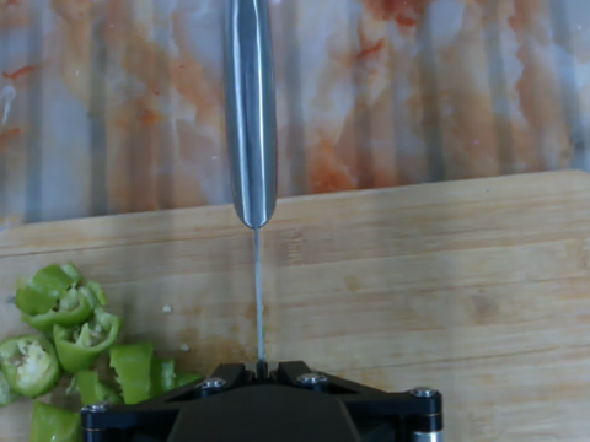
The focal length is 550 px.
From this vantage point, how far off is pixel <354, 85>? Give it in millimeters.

340

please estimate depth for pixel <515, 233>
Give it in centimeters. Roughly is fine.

31

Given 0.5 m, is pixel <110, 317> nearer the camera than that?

yes

